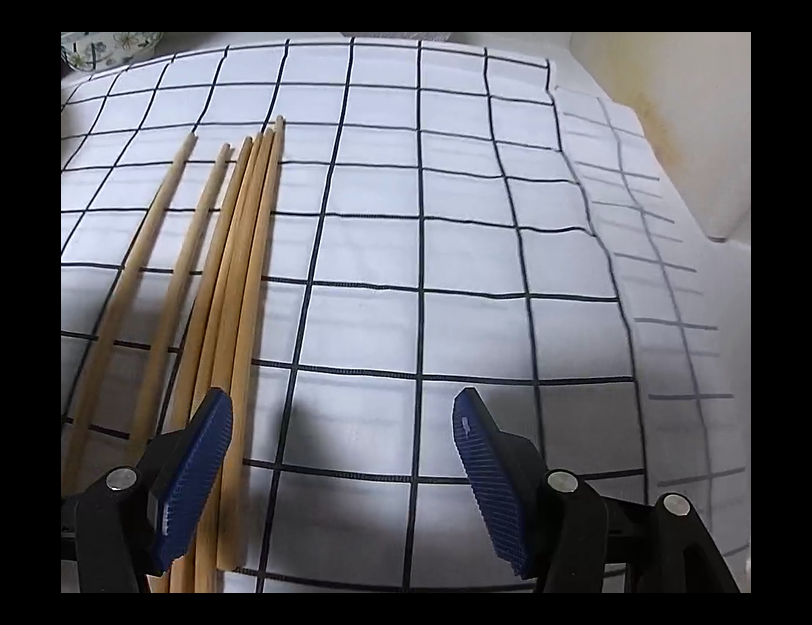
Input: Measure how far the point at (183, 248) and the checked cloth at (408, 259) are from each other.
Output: around 104mm
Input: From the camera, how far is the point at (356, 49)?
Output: around 248mm
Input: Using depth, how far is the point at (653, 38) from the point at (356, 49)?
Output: around 235mm
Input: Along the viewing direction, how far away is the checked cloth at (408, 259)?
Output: around 182mm
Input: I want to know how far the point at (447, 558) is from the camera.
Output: around 121mm
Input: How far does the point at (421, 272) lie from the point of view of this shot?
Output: around 179mm
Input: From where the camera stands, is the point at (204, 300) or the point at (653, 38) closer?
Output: the point at (204, 300)
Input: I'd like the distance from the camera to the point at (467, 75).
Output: around 253mm
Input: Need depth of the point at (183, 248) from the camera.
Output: around 171mm
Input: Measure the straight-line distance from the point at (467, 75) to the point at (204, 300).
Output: around 225mm
